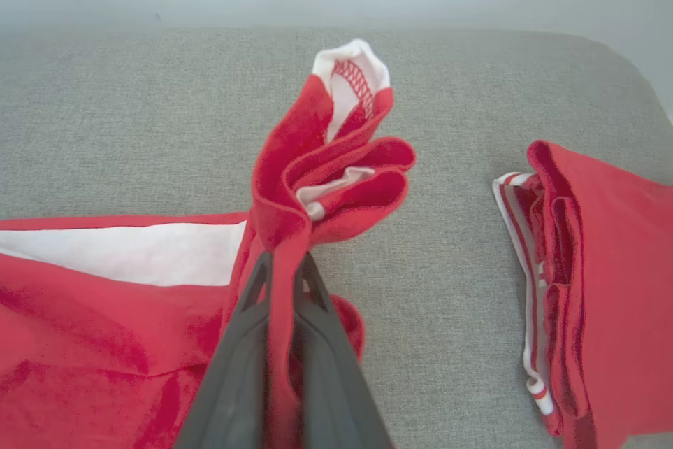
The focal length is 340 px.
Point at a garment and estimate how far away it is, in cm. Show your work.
Location: (630, 243)
Edges: (611, 165), (656, 432)
Apparent span = sqrt((656 - 611)^2 + (432 - 165)^2) = 271 px
Actual span: about 16.2 cm
Distance from the camera = focal length * actual span / apparent span = 340 * 16.2 / 271 = 20.3 cm
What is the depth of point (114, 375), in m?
0.177
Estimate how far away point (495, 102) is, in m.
0.272
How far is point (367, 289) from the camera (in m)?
0.213
